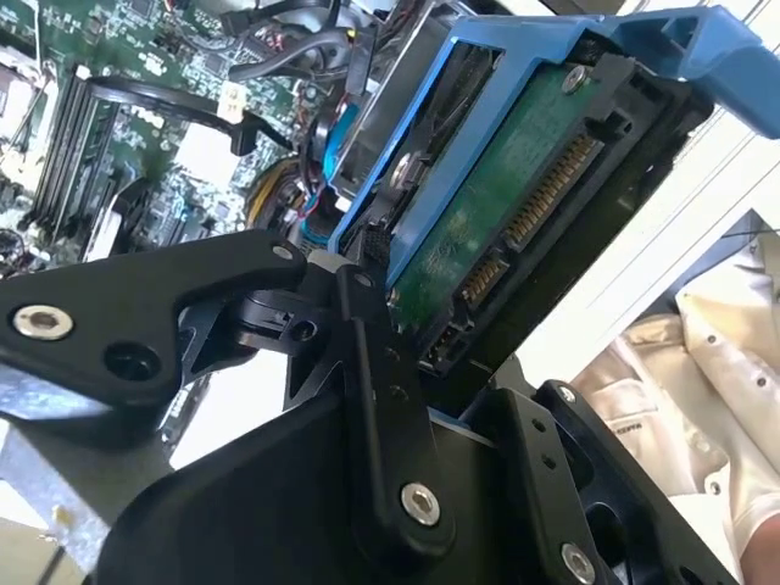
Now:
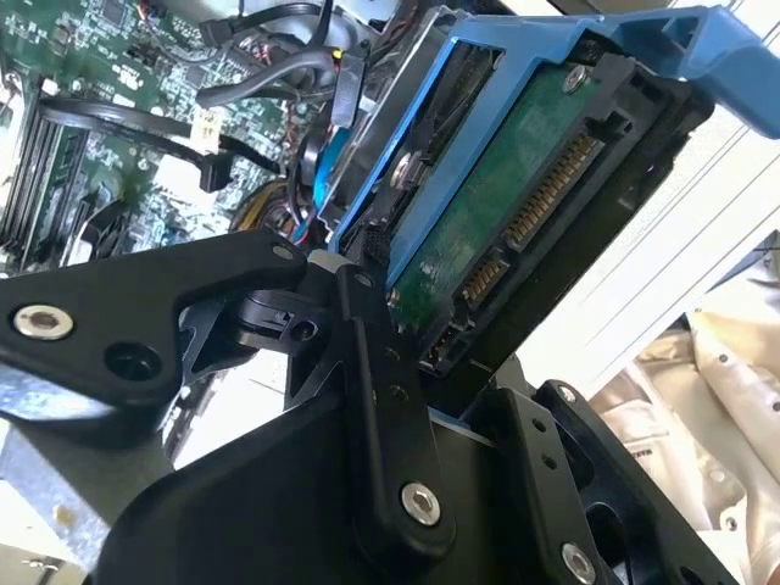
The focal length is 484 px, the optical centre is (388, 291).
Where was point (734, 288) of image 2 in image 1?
[721, 274]
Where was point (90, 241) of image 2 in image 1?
[120, 213]
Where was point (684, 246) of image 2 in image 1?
[666, 224]
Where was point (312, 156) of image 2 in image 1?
[323, 132]
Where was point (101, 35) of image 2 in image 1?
[130, 26]
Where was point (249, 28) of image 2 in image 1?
[263, 19]
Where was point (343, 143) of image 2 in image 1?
[350, 122]
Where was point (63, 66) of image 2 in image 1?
[95, 54]
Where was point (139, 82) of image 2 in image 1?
[163, 68]
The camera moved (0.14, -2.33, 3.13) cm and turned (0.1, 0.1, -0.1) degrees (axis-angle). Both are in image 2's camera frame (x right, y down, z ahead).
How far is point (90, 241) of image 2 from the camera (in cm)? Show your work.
Same point in image 1: (120, 213)
Lens distortion: small
With the camera's turn undone = (120, 213) rotated by (-0.1, -0.1, 0.1) degrees = (119, 213)
Parallax in x = 119 - 90 = 29 px
Pixels from centre = 119 - 388 = -269 px
Depth = (focal length * move right - pixels from centre * move ahead) / parallax = (484 * 0.14 - (-269) * 3.13) / 29 = (67.76 - (-841.97)) / 29 = 909.73 / 29 = 31.4 cm
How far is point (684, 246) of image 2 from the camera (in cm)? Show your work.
Same point in image 1: (666, 224)
Lens distortion: small
With the camera's turn undone = (666, 224) rotated by (-0.1, -0.1, 0.1) degrees = (665, 225)
Parallax in y = 225 - 246 = -21 px
Pixels from centre = 225 - 291 = -66 px
Depth = (focal length * move down - pixels from centre * move ahead) / parallax = (484 * (-2.33) - (-66) * 3.13) / (-21) = (-1127.72 - (-206.58)) / (-21) = -921.14 / (-21) = 43.9 cm
